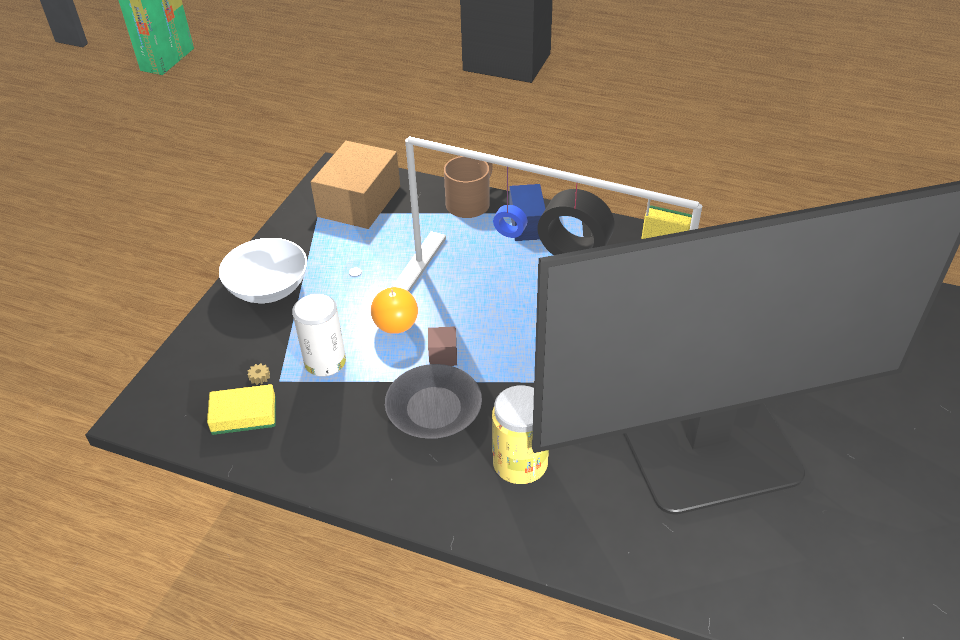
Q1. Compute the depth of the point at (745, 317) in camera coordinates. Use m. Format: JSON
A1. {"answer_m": 1.12}

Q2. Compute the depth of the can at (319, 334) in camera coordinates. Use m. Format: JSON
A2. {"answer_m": 1.36}

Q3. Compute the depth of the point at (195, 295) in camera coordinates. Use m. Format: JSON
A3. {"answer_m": 2.51}

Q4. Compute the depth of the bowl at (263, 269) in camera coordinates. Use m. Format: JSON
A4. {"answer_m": 1.60}

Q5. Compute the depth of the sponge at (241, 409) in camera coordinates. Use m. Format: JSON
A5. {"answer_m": 1.35}

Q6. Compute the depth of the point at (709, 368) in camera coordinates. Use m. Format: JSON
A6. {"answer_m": 1.17}

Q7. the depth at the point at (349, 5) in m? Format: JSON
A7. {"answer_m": 3.72}

